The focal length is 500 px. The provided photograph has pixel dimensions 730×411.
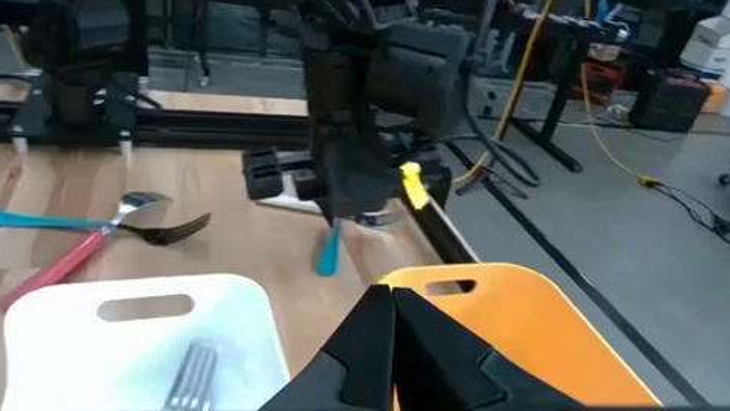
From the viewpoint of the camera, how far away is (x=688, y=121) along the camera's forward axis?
4.124 meters

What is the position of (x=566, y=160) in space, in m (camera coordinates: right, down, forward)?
(1.247, -0.277, 3.165)

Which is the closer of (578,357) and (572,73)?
(578,357)

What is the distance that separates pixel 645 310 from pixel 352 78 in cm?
206.9

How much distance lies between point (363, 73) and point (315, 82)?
0.127 ft

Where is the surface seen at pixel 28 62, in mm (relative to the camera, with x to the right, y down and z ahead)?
(-359, -152, 525)

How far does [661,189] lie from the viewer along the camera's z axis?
3.138 meters

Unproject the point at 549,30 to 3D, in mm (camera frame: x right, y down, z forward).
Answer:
(930, -884, 2589)

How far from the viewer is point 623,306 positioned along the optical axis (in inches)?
79.84

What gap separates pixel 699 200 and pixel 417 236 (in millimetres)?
3202

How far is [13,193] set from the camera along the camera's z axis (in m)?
0.472

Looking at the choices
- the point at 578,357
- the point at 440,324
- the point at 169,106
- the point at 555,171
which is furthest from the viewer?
the point at 555,171

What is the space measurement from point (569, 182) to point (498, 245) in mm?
1017

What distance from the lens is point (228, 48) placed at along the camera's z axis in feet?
11.869

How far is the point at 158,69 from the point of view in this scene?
10.214ft

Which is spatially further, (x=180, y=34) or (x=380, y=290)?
(x=180, y=34)

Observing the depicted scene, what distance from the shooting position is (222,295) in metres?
0.316

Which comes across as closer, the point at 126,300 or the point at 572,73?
the point at 126,300

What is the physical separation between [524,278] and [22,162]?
0.513m

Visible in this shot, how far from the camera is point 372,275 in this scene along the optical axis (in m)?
0.478

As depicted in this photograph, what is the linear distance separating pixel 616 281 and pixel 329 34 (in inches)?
85.05

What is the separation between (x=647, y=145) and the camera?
376.3 centimetres

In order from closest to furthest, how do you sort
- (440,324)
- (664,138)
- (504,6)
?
(440,324) → (504,6) → (664,138)
